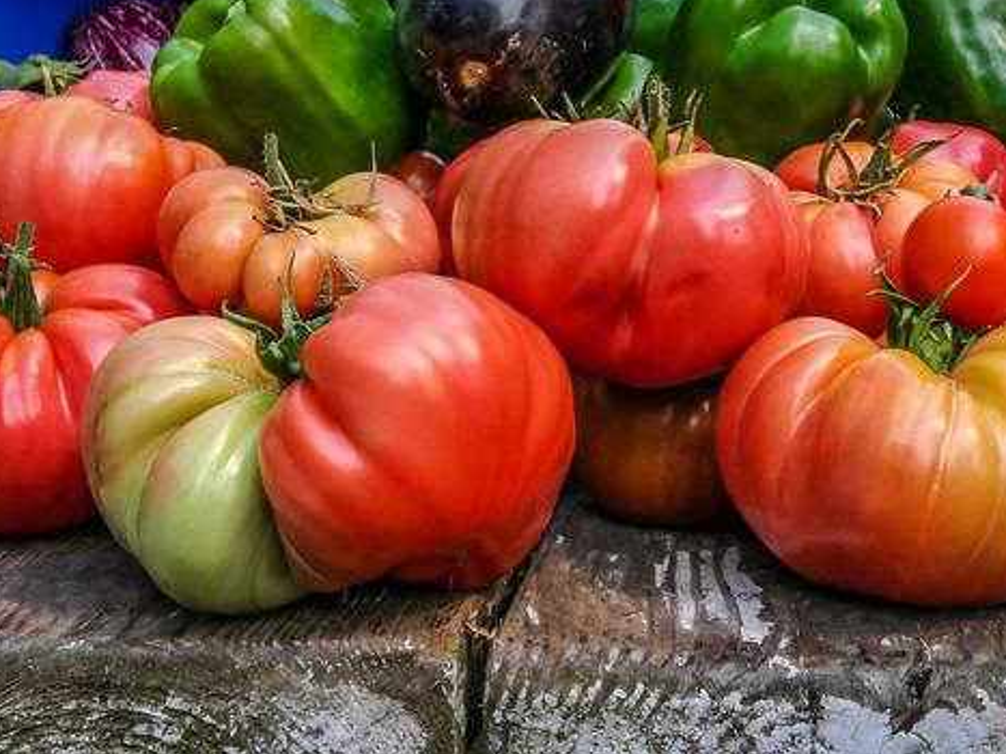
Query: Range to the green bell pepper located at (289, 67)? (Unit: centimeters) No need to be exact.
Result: The green bell pepper located at (289, 67) sits about 69 cm away.
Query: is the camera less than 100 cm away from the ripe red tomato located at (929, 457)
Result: yes
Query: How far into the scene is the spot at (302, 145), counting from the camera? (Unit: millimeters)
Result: Maybe 701 mm.
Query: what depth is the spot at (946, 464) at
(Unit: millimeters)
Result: Estimated at 487 mm.
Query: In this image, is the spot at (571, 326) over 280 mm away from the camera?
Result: yes
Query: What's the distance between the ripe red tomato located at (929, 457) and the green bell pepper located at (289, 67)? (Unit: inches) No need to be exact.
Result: Around 12 in.
